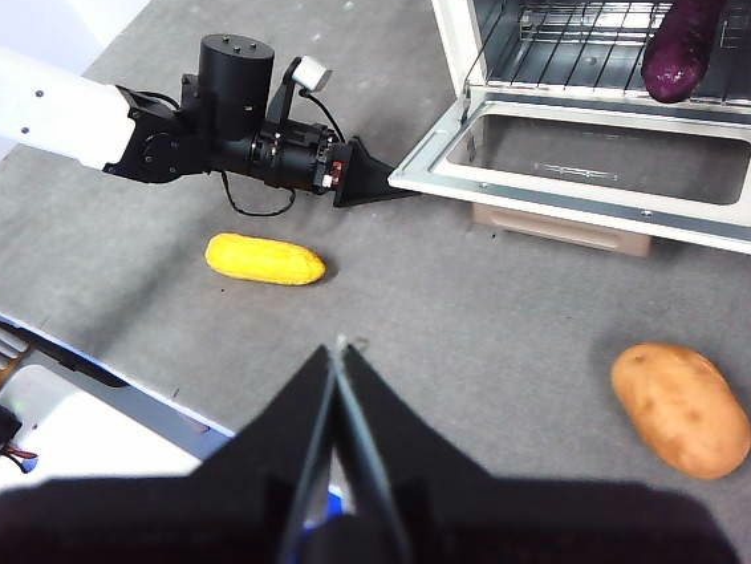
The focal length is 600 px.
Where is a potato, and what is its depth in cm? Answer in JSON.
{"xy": [682, 408], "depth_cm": 36.2}
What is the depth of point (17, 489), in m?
0.06
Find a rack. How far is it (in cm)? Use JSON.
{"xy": [573, 32], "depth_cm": 60.5}
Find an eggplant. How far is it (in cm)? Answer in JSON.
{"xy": [677, 53], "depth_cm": 43.2}
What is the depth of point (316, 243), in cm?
61.1
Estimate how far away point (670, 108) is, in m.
0.50
